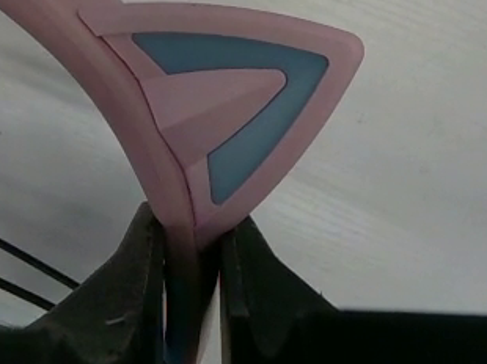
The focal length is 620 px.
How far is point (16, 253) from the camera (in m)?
0.307
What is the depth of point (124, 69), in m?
0.110
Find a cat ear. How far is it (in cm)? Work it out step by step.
Location: (244, 85)
Edge pixels: (156, 123), (338, 29)
Apparent size = √((338 - 156)² + (123 - 29)²) = 205 px
Actual size ≈ 3.5 cm
Distance = focal length × actual size / apparent size = 620 × 3.5 / 205 = 10.6 cm
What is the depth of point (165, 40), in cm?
10.7
